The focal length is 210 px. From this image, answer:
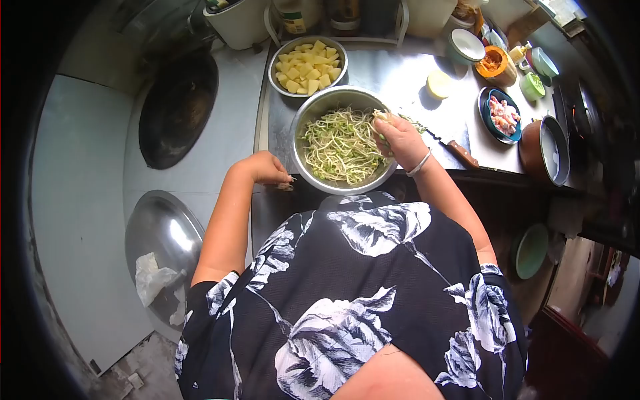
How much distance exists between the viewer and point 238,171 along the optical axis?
0.32 metres

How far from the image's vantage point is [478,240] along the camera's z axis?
28.2 cm

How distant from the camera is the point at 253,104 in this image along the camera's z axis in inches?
19.60

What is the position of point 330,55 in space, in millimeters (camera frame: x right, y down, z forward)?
(-14, -425, 462)

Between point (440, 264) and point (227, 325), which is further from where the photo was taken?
point (440, 264)

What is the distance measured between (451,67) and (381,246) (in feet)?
2.04

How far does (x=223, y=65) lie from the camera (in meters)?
0.47

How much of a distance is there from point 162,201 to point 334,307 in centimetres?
66.9

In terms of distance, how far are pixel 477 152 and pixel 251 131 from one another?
26.16 inches

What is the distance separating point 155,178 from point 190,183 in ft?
0.66

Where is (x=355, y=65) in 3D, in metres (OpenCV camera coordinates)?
(0.165, -1.185, 1.429)

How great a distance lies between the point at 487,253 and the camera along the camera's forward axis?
0.888 feet

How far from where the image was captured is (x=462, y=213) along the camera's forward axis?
294mm

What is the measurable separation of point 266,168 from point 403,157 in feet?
0.79

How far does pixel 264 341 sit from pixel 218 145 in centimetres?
54.4

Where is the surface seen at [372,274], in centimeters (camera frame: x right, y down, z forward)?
(3.7, 6.6, 19.2)

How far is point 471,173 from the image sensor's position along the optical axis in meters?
1.20

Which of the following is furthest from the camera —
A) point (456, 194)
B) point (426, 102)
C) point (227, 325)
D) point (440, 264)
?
point (426, 102)

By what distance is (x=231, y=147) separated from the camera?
1.660 feet

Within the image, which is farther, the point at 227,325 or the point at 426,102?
the point at 426,102

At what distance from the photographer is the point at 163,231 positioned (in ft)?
1.51

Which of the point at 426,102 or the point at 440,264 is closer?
the point at 440,264

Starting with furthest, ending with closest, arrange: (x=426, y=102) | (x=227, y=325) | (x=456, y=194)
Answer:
(x=426, y=102) > (x=456, y=194) > (x=227, y=325)
